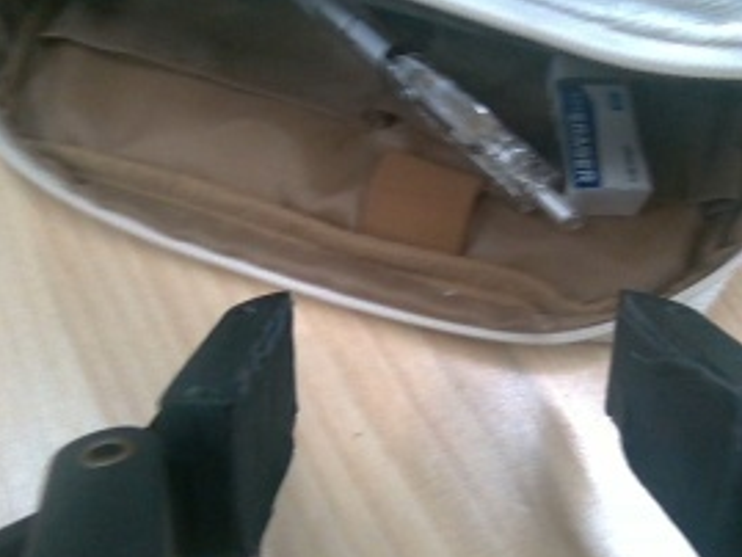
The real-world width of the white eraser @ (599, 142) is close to 1.8 centimetres.
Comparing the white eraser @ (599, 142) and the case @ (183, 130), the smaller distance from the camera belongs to the white eraser.
